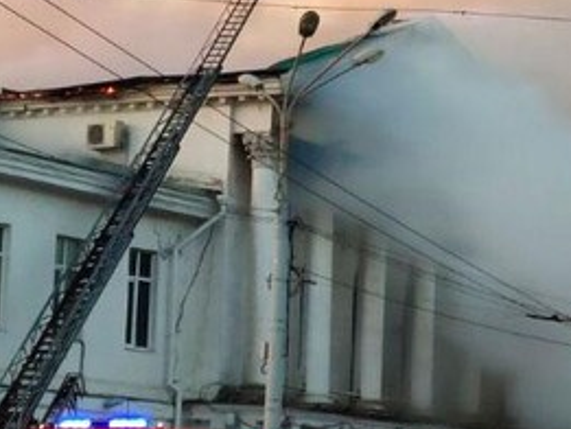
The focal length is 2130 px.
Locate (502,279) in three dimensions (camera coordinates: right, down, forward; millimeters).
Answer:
(4998, 1488, 49076)

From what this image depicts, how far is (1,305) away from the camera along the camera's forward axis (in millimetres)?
40481

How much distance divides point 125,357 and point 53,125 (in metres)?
7.05

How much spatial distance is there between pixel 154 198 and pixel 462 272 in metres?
9.12

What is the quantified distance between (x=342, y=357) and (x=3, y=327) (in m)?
11.2

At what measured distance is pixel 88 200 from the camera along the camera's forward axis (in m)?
42.6

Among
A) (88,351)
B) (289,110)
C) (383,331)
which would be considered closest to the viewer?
(289,110)

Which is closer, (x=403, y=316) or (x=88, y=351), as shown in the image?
(x=88, y=351)

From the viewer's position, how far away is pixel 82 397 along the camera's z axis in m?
41.5

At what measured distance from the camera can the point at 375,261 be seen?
49570mm

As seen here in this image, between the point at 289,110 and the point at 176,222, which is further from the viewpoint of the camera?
the point at 176,222

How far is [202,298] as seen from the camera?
45.6 m

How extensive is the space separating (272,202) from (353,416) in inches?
208

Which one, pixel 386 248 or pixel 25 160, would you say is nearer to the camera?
pixel 25 160

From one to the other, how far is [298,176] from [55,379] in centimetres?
830

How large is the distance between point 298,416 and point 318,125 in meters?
6.43

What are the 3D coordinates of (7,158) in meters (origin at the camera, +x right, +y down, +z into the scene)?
(-5.19, -1.04, 40.10)

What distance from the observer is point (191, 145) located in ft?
153

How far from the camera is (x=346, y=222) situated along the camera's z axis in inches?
1894

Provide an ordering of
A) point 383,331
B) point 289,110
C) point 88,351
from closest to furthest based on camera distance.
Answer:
point 289,110, point 88,351, point 383,331

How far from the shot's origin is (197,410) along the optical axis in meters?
45.3

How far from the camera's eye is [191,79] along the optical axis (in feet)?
141

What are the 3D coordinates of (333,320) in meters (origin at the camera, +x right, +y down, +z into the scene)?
(1.10, 2.43, 48.82)
